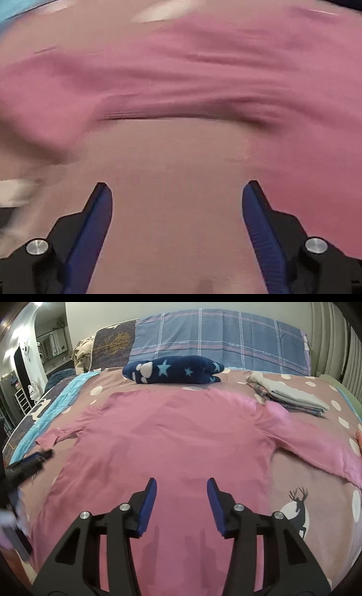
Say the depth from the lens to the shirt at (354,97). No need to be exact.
23 centimeters
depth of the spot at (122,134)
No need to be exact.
21 centimeters
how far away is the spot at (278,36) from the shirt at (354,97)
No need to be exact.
11 centimeters
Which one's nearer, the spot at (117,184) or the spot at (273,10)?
the spot at (117,184)
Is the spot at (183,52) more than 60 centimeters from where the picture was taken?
no
